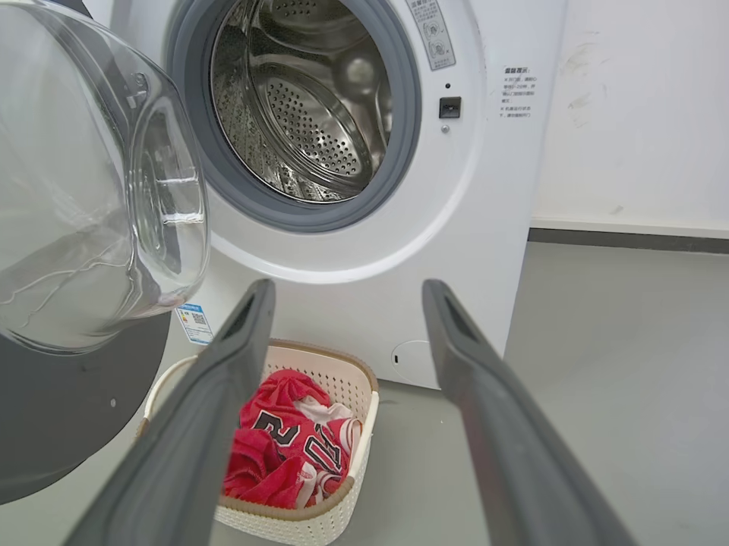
> Depth reading at the spot at pixel (161,45), in millimetres? Just the number.
455
> Seen from the camera, which is farther off, the spot at pixel (459,139) or the spot at pixel (479,265)?
spot at pixel (479,265)
> Depth of the spot at pixel (428,105) from the viewer, in millimetres? Just the number.
416
> Distance from camera: which is greater, the spot at pixel (534,266) or the spot at pixel (705,448)?
spot at pixel (534,266)
> How much is the distance from the spot at pixel (705,448) to the spot at pixel (534,266), in millimetres? Just the number.
507
> The spot at pixel (479,265) is how far from the spot at pixel (428,105), in millimetres? Just the number.
205
> i need the depth for the spot at pixel (644,83)
Answer in millimetres. Just the number.
816
